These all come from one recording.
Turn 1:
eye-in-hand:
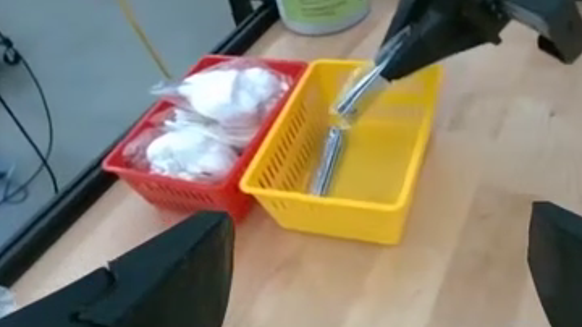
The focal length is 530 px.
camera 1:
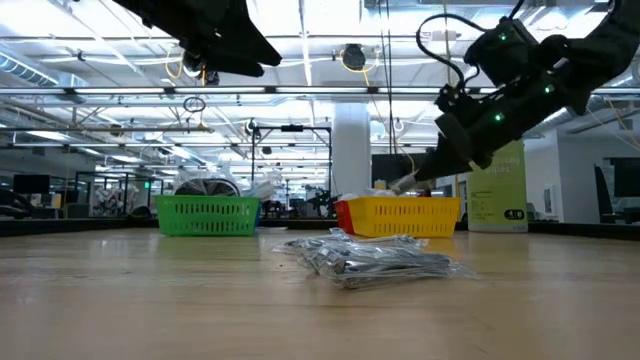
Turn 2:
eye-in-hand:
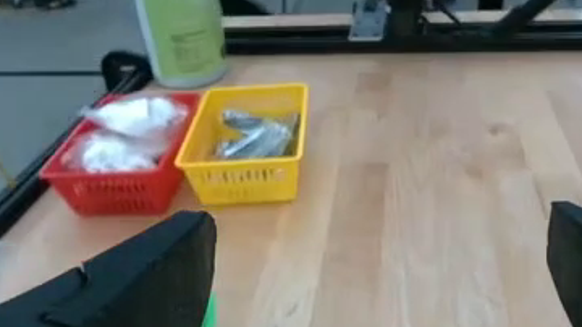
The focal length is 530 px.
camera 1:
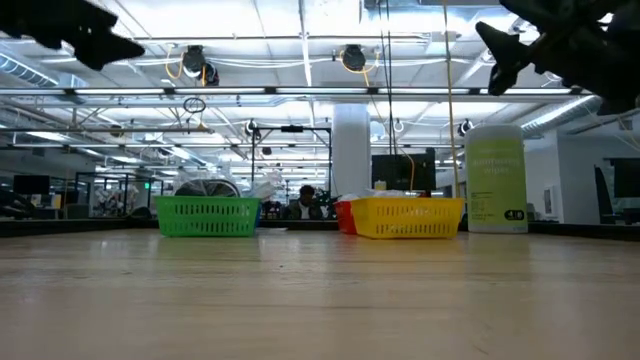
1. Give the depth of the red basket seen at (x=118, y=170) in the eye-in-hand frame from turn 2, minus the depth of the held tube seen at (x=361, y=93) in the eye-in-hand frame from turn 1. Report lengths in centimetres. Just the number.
9.5
